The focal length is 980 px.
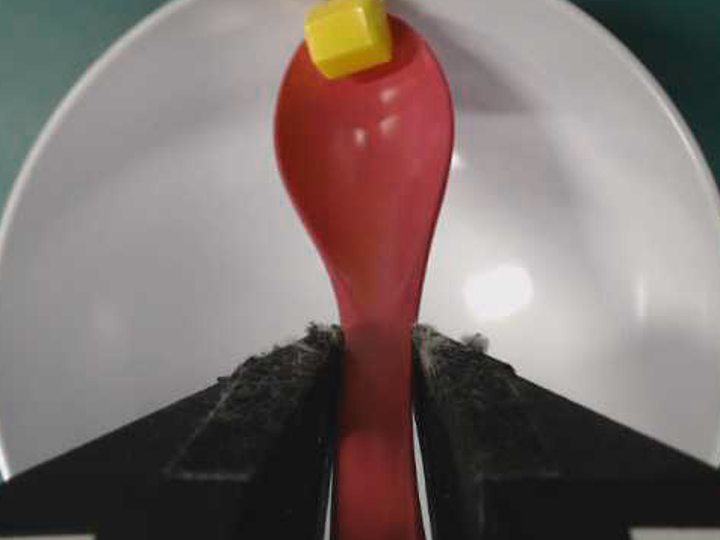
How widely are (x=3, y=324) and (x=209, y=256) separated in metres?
0.050

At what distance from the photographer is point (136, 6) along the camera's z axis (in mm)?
273

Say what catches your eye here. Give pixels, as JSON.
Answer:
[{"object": "pink-red spoon", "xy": [366, 139]}, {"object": "yellow hexagonal prism block", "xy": [348, 32]}]

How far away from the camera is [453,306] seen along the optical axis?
24.2 cm

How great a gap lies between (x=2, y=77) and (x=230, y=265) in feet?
0.328

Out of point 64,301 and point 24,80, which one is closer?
point 64,301

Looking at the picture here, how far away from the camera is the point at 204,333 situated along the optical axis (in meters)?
0.241

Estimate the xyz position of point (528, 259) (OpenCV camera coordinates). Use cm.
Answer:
(3.9, -0.2, 22.9)

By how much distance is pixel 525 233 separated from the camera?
227 millimetres

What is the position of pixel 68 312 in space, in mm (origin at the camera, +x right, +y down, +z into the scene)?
(-64, 9, 217)

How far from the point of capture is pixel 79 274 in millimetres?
218

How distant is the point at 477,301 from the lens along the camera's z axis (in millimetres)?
240

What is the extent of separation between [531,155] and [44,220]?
0.348 feet

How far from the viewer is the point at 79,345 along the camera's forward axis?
0.220 metres

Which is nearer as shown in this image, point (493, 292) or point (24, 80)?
point (493, 292)

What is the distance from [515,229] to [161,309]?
85mm

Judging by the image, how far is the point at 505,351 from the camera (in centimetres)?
23.8
